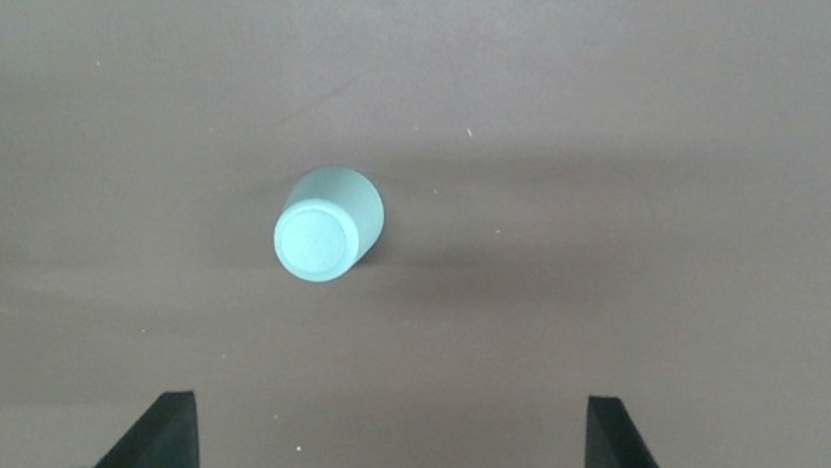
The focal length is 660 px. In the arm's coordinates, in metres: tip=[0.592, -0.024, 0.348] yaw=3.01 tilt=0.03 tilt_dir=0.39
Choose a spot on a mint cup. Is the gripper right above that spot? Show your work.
Mint cup: pixel (326, 224)
Where the gripper would land: (435, 190)
Offset right in the image ≈ -0.069 m
Offset up in the image ≈ -0.007 m
Image right, in the arm's axes = (cos(yaw), sin(yaw)) = (cos(3.01), sin(3.01)) = (-0.991, 0.131)
Image up, in the arm's axes = (-sin(yaw), cos(yaw)) = (-0.131, -0.991)
Move = offset right × image right + offset up × image up = -0.069 × (-0.991, 0.131) + (-0.007) × (-0.131, -0.991) = (0.069, -0.002) m
Goal = tip + move = (0.592, -0.024) + (0.069, -0.002) = (0.661, -0.026) m
Length of the move = √(0.069² + (-0.002)²) = 0.069 m
Lined up (within 0.02 m)? 0.069 ≥ 0.02, so no
